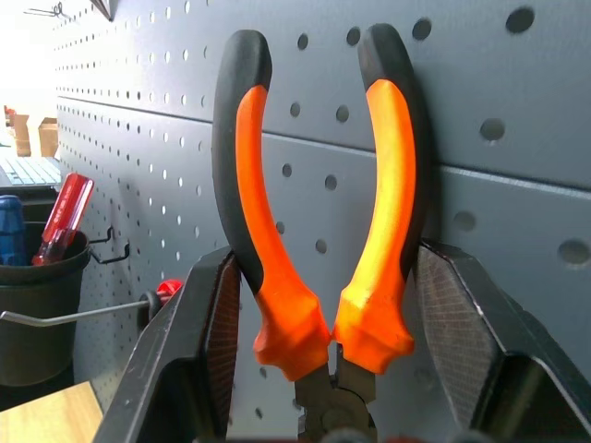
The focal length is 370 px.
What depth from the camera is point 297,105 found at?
0.140 m

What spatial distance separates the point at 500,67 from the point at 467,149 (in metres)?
0.020

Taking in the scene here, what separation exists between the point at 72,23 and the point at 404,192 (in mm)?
476

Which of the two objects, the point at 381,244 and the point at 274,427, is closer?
the point at 381,244

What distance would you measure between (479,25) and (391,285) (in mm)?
68

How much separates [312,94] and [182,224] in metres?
0.125

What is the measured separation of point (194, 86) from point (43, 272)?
0.610 ft

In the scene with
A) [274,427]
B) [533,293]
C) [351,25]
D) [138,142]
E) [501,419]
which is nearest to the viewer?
[501,419]

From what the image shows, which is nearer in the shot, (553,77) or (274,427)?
(553,77)

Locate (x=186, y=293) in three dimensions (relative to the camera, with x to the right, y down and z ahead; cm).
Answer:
(-2.1, 1.5, 7.4)

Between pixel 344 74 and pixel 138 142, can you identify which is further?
pixel 138 142

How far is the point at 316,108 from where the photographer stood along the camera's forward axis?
132 mm

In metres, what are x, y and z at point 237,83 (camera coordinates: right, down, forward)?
(-0.012, -0.032, 0.084)

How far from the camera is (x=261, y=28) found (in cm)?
15.1

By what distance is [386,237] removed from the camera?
0.292 feet

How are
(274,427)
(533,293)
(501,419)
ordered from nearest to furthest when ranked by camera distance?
(501,419), (533,293), (274,427)

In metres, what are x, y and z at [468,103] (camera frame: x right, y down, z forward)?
(0.046, -0.030, 0.093)

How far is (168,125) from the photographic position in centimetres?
22.8

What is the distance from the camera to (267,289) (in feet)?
0.280

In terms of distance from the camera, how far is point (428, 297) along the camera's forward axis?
88 millimetres

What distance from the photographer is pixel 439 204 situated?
100 mm

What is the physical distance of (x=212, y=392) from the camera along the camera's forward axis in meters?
0.065
